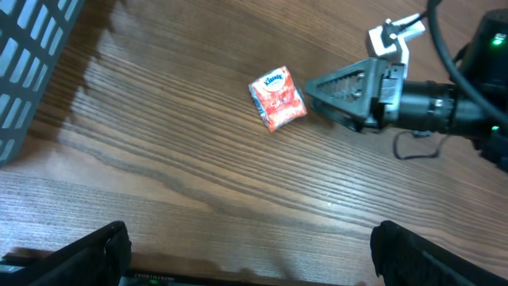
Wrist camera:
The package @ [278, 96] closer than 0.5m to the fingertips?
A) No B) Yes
B
